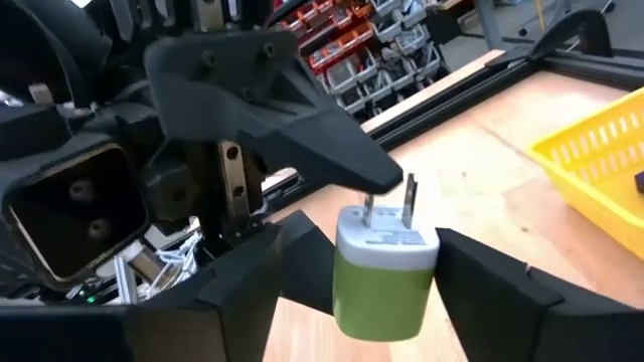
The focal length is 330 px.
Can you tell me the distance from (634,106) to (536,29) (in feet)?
10.45

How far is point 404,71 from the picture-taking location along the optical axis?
2035 millimetres

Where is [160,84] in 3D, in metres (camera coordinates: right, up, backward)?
(-0.051, 0.030, -0.100)

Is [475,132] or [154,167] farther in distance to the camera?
[475,132]

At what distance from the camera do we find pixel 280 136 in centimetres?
9.6

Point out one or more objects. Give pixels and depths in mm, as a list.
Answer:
- green-and-white wall charger [384,274]: 91 mm

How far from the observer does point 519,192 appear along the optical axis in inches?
11.51

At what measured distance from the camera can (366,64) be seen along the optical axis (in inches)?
80.68

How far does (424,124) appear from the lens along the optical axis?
1.594ft

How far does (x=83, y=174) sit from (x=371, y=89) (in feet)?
6.86

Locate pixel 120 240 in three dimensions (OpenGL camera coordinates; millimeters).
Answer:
(-82, -23, -129)

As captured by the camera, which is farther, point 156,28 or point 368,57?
point 368,57

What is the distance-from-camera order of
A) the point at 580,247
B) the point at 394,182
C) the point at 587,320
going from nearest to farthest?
the point at 587,320 → the point at 394,182 → the point at 580,247

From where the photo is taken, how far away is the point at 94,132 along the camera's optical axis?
0.12 metres

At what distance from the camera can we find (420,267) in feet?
0.29

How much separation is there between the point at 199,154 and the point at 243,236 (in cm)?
4.5

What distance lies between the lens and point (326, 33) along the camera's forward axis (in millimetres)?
2006

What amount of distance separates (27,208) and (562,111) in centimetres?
44.3
